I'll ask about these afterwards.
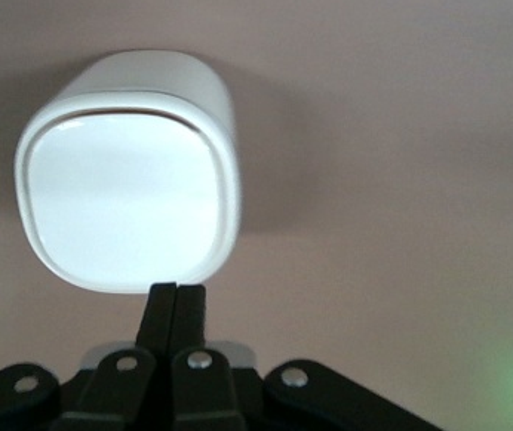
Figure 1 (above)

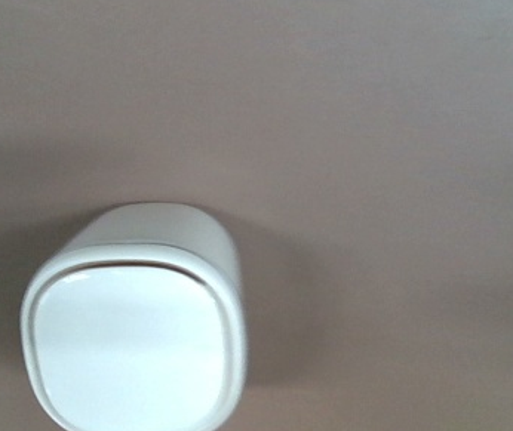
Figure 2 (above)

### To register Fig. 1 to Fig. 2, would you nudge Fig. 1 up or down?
Down.

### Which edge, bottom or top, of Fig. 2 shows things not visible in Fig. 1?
Top.

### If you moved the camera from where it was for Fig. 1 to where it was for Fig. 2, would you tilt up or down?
Up.

